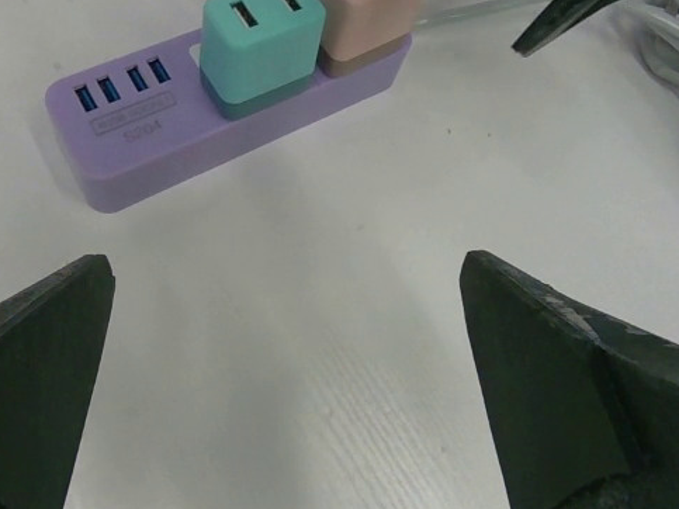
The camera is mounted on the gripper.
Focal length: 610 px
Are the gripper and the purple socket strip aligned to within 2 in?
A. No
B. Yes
A
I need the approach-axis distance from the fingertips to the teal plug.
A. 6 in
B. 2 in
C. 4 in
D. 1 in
C
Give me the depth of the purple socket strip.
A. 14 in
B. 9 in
B
